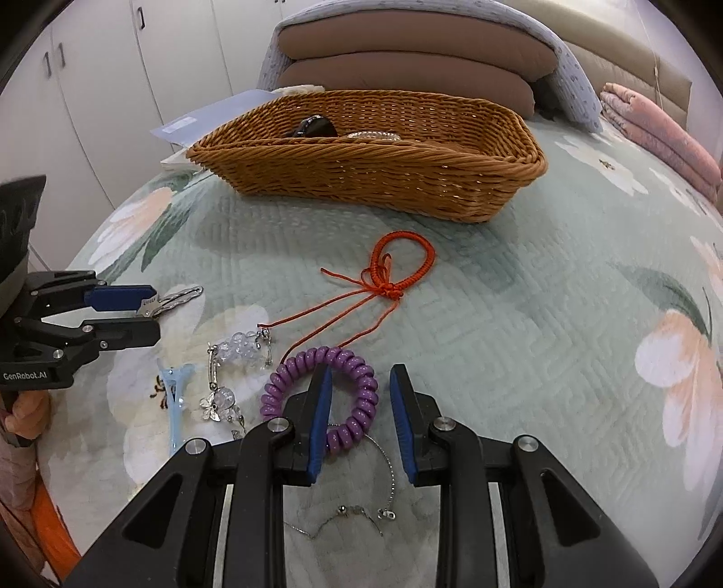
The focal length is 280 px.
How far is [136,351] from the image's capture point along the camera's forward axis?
0.141 m

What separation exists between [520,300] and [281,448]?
144 millimetres

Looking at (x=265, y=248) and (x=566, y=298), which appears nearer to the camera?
(x=566, y=298)

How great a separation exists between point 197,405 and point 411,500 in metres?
0.114

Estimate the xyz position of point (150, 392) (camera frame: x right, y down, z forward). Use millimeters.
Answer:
(-125, 54, 124)

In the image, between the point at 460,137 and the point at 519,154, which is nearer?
the point at 519,154

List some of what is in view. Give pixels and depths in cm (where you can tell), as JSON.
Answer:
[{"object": "purple coil bracelet", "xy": [365, 397]}, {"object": "thin silver chain", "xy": [362, 511]}, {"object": "light blue clip", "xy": [174, 398], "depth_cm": 11.2}, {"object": "red cord bracelet", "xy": [398, 267]}, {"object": "wicker basket", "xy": [375, 168], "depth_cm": 15.8}, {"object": "crystal bead chain", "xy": [239, 346]}]

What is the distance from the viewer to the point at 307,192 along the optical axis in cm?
21.0

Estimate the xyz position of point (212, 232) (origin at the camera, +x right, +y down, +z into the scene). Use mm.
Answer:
(-125, -59, 207)

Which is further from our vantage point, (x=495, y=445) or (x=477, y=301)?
(x=477, y=301)

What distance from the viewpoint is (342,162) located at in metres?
0.157

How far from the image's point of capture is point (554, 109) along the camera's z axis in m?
0.444

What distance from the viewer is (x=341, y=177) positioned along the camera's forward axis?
0.591 feet

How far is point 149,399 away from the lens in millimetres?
122

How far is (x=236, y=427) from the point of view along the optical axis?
11.4 centimetres

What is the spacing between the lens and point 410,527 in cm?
8.3

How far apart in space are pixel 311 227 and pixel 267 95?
43.9cm

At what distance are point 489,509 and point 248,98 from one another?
612 millimetres
